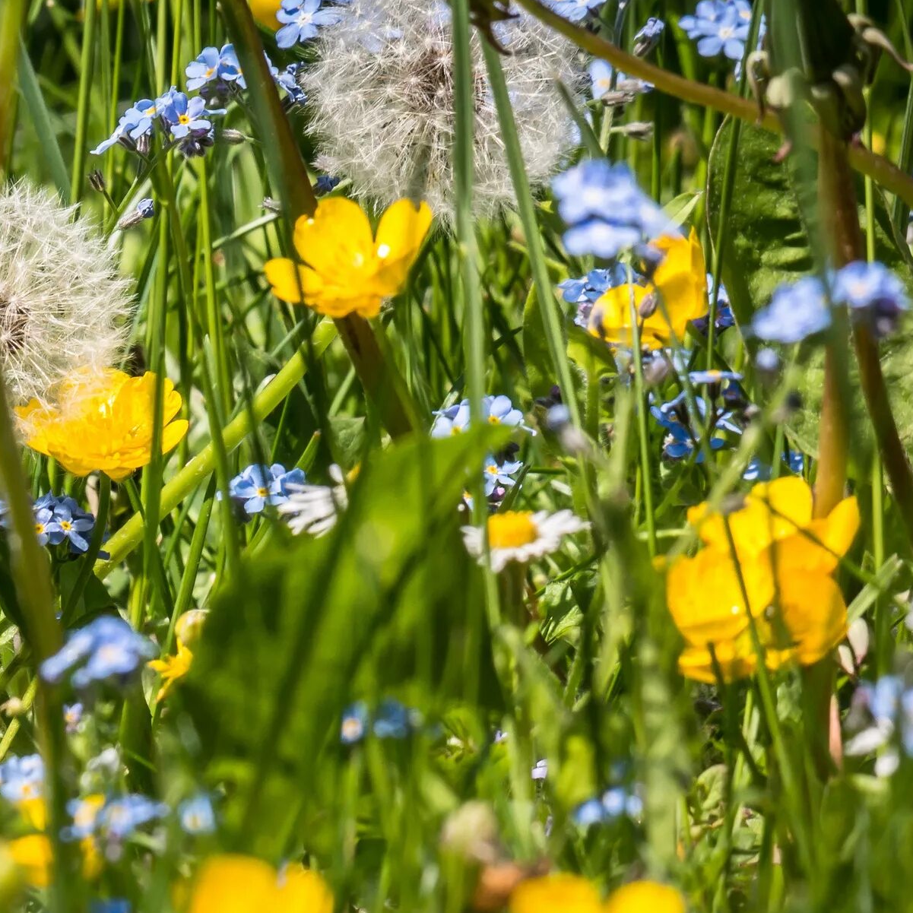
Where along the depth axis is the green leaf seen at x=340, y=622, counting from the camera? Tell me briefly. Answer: Roughly 453 mm from the viewpoint.
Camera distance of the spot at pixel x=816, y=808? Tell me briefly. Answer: I'd say 443 mm.
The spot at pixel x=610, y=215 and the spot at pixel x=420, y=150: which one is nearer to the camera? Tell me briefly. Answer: Going with the spot at pixel x=610, y=215.
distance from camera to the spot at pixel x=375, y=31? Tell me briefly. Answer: 601 mm or so.
